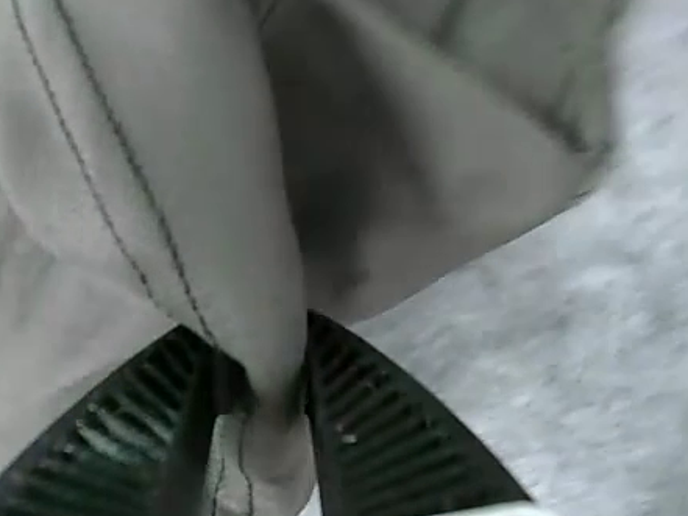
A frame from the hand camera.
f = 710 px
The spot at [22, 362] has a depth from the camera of 18.6 cm.
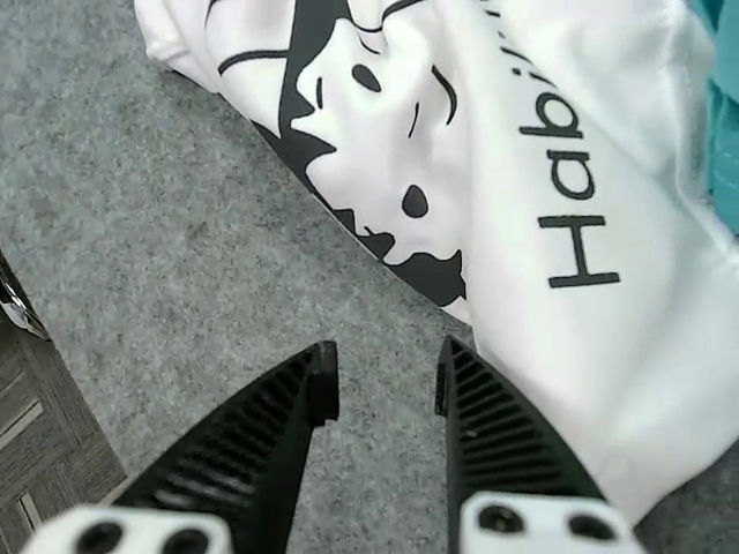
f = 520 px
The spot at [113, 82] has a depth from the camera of 24.3 cm.
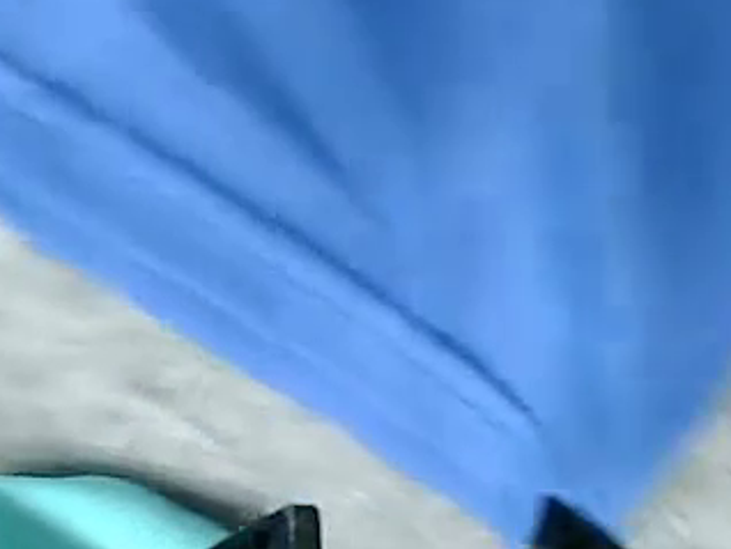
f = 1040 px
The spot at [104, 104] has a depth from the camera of 17.7 cm.
